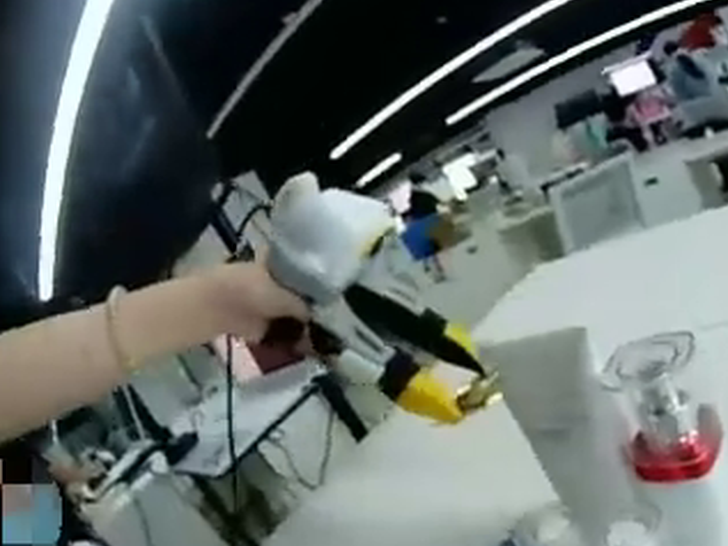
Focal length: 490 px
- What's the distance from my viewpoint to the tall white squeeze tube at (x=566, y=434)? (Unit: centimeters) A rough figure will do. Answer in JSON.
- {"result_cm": 19}
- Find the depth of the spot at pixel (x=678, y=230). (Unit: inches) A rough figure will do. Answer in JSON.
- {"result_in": 35}
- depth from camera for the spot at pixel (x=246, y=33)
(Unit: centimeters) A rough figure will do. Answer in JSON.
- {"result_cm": 301}
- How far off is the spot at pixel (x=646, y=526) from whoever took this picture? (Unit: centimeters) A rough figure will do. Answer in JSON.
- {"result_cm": 14}
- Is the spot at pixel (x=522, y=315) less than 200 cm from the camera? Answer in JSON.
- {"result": true}
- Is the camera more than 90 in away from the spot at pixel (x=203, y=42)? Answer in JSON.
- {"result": true}
